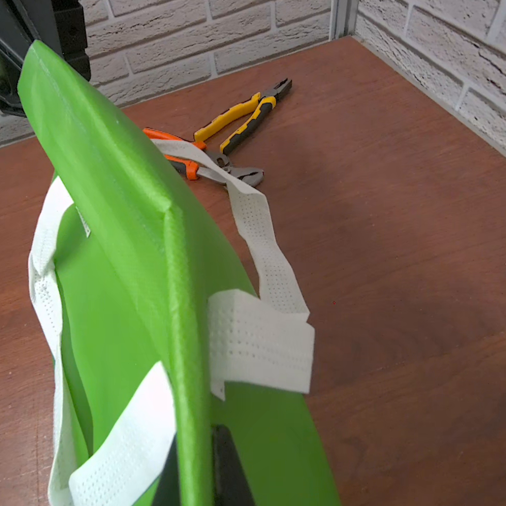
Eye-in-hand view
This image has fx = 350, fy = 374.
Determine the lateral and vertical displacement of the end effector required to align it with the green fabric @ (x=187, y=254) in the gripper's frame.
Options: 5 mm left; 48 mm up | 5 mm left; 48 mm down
5 mm left; 48 mm up
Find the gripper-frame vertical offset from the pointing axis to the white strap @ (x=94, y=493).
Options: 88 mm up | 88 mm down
88 mm down
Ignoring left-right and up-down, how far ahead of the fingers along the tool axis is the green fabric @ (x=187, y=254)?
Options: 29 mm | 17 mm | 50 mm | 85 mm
17 mm
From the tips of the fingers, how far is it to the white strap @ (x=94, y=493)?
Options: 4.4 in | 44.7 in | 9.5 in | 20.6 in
4.4 in
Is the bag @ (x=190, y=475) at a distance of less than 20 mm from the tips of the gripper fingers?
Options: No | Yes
No
